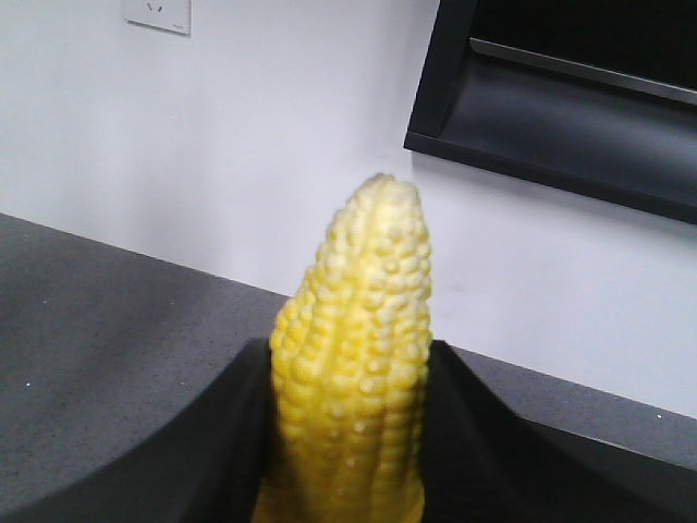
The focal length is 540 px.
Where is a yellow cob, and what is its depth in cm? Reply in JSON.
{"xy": [352, 338], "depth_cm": 10.5}
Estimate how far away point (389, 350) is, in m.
0.105
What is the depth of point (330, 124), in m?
0.689
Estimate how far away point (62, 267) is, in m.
0.808
